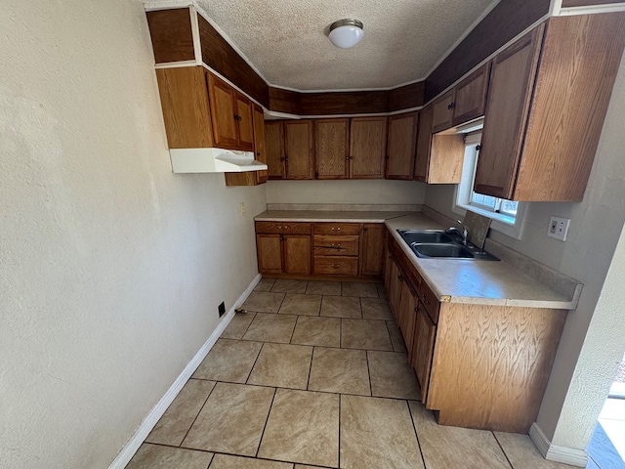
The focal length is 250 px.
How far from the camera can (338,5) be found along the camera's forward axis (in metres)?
1.45

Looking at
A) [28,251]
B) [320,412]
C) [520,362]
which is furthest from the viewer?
[320,412]

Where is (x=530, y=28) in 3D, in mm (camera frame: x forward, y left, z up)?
(1136, -1005, 947)

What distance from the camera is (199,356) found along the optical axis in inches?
78.5

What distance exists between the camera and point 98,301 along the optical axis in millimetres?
1165

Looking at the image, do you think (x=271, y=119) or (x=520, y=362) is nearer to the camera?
(x=520, y=362)

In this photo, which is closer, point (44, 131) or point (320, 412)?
point (44, 131)

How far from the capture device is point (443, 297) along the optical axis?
1285 mm

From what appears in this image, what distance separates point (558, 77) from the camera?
3.57 ft

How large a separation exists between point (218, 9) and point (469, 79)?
1.65 metres

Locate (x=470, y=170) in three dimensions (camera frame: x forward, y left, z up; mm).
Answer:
(2402, -1536, 623)

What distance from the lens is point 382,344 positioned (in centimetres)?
219

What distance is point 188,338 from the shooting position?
1.89 metres

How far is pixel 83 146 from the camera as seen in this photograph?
3.58 ft

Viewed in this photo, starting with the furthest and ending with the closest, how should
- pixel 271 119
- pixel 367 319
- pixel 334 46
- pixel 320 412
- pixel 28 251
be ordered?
pixel 271 119, pixel 367 319, pixel 334 46, pixel 320 412, pixel 28 251

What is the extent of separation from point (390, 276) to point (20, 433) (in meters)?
2.64

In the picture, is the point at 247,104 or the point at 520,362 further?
the point at 247,104

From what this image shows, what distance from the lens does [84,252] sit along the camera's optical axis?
3.62 feet

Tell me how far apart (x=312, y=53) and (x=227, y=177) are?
1312 millimetres

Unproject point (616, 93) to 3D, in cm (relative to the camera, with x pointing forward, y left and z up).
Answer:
(105, -130, 60)

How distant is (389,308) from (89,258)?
8.46ft

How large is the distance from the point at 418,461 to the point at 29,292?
1.93m

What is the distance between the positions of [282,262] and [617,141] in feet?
9.73
